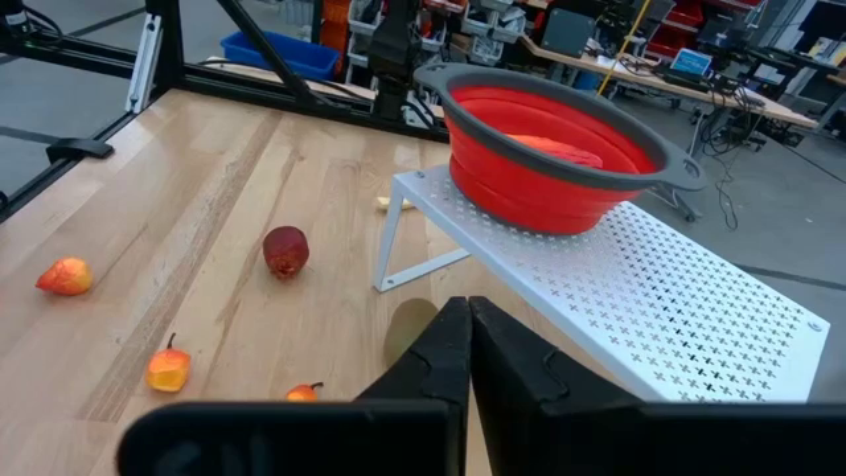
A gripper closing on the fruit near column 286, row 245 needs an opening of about 41 millimeters.
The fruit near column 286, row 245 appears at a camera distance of 415 millimeters.
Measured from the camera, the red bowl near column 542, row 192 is 299 millimeters away.
